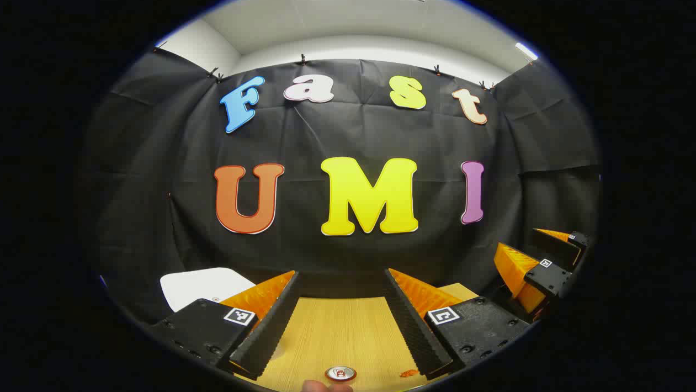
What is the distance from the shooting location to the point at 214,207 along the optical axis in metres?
0.572

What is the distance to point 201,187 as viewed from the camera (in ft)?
1.863

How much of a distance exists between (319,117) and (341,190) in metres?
0.338

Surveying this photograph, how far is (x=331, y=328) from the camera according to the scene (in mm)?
416

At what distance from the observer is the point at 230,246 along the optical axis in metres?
0.564

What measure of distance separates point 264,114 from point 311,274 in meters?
0.760

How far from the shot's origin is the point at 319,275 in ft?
1.883

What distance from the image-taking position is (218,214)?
570mm

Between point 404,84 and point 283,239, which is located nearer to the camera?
point 283,239

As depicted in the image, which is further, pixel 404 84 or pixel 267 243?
pixel 404 84

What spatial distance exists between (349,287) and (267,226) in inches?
15.54

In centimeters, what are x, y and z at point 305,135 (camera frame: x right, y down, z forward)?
(-15.9, -25.9, 61.6)

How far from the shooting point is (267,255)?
569mm

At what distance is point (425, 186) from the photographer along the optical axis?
599mm

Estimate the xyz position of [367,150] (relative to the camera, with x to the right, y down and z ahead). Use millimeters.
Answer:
(69, -185, 610)

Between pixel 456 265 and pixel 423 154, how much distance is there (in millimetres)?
545

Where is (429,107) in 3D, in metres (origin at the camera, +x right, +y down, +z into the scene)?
(0.368, -0.459, 0.647)

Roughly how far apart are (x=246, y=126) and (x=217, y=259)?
662 mm

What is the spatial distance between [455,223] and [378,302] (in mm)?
472

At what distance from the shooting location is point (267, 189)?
591 mm
